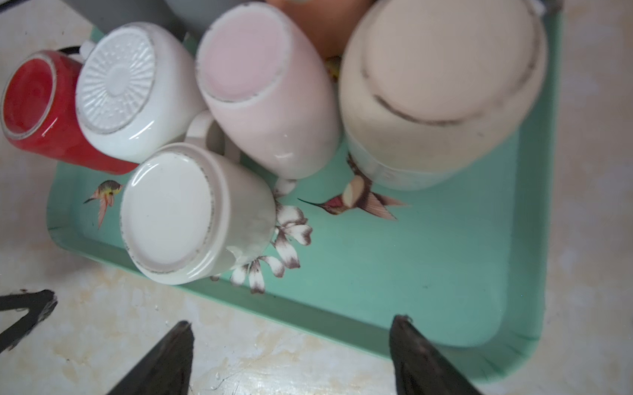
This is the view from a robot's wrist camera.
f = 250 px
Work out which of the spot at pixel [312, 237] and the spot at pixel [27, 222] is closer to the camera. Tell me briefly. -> The spot at pixel [312, 237], by the look of it.
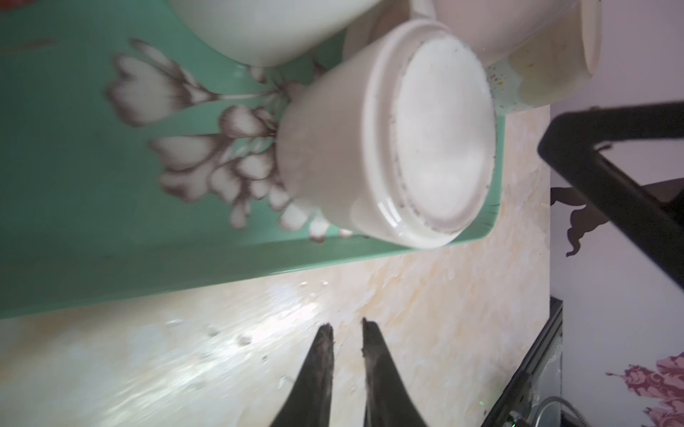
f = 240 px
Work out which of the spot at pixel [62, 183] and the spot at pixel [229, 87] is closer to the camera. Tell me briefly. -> The spot at pixel [62, 183], by the look of it.
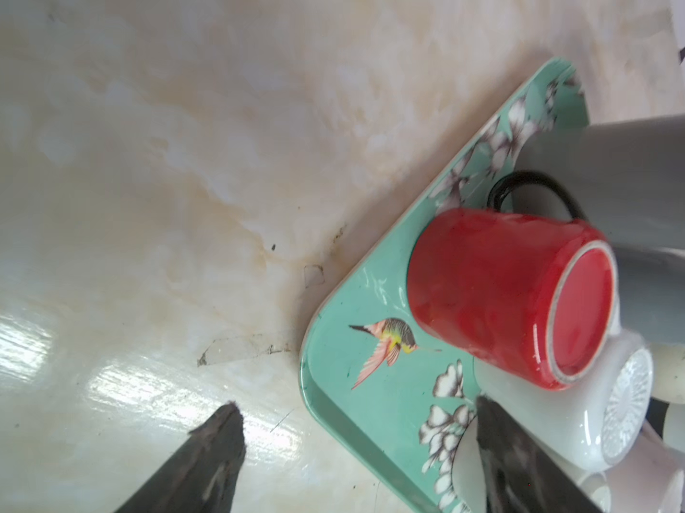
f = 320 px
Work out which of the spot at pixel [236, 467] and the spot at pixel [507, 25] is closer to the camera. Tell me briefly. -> The spot at pixel [236, 467], by the look of it.
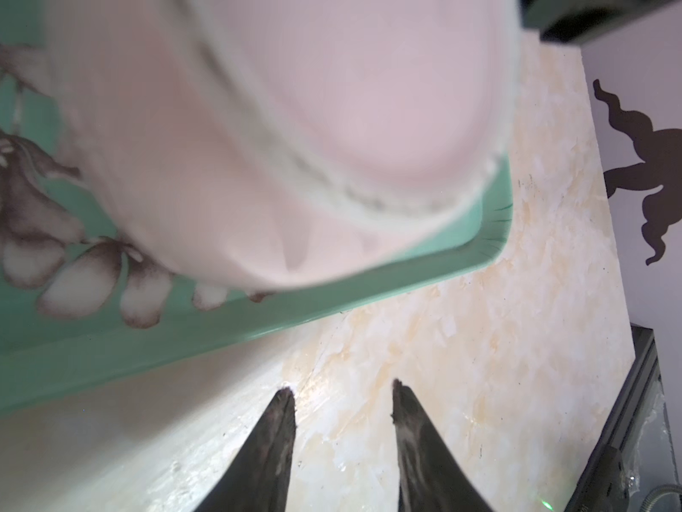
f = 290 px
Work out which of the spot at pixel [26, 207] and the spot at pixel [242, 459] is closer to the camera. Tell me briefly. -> The spot at pixel [242, 459], by the look of it.
